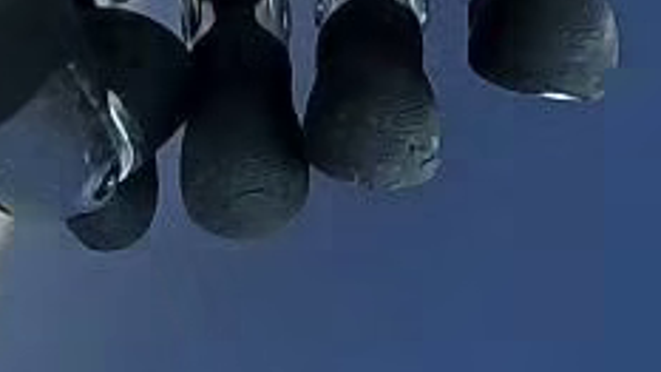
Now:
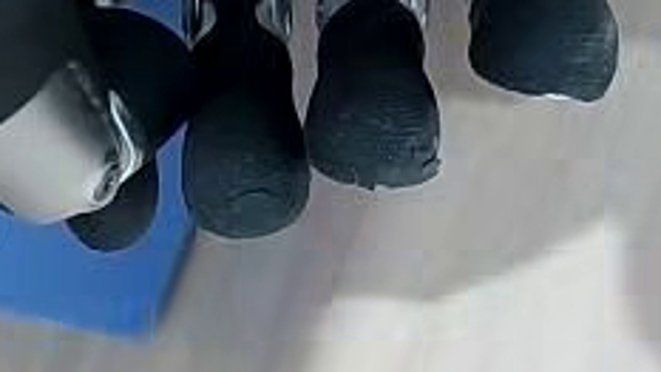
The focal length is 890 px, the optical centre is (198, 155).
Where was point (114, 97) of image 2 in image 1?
on the gripper
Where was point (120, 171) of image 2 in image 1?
on the gripper
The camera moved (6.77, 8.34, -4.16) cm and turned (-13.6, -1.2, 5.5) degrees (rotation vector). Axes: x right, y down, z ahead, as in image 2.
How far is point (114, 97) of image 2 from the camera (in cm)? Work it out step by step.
Match in image 1: it moves with the camera, so can't triangulate
Estimated depth ≈ 10.5 cm
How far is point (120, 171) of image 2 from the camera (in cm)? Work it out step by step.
Match in image 1: it moves with the camera, so can't triangulate
Estimated depth ≈ 10.8 cm
